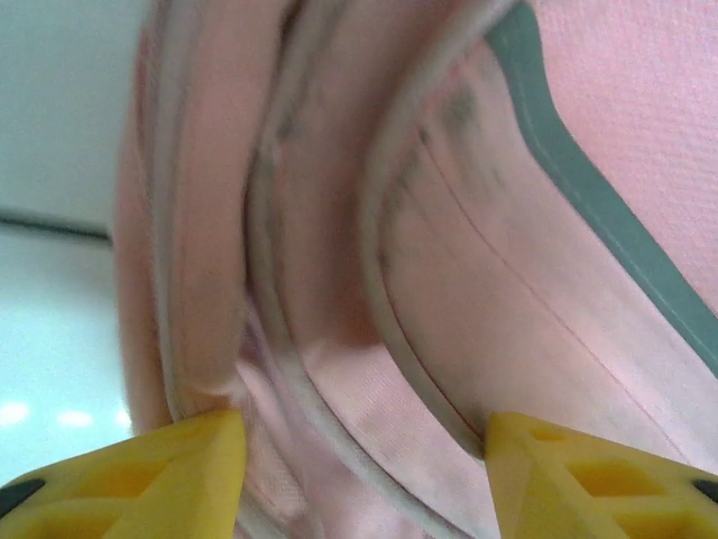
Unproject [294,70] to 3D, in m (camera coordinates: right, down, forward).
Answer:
(-0.012, -0.040, 0.087)

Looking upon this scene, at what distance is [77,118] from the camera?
107 millimetres

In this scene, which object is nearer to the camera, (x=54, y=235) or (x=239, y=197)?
(x=239, y=197)

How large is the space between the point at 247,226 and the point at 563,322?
0.277 feet

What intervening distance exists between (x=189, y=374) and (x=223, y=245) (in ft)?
0.087

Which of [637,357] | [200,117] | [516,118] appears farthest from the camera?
[637,357]

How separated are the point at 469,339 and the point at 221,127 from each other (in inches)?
2.94

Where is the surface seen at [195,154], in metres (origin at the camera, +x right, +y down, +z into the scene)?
(-0.030, -0.022, 0.082)

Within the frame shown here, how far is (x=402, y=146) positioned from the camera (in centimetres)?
9.8

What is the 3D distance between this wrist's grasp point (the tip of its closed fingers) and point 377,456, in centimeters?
2.2

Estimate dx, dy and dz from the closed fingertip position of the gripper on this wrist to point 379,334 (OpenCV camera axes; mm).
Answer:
(4, -19, 13)

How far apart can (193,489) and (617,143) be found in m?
0.117

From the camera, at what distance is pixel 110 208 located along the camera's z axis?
0.377 ft

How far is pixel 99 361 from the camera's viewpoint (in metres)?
0.124

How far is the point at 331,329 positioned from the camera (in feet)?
0.343

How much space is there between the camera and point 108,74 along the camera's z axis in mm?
107

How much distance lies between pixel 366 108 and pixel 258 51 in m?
0.025

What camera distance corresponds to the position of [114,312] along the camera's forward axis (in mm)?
121

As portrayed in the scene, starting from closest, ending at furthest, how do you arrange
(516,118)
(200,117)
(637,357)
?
(200,117)
(516,118)
(637,357)

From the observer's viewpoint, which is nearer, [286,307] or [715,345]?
[286,307]

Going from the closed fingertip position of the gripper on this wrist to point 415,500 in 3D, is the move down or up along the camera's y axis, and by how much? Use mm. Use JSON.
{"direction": "down", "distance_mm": 26}

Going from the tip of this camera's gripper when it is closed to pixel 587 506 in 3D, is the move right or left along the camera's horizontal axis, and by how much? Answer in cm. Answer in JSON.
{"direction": "right", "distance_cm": 2.9}

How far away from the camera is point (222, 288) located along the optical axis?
0.286 ft

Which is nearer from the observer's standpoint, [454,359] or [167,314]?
[167,314]

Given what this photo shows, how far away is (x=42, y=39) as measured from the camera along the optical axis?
0.332 feet

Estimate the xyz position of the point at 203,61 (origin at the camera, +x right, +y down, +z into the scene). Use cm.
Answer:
(-2.8, -3.8, 7.9)

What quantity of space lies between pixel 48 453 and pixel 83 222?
67mm
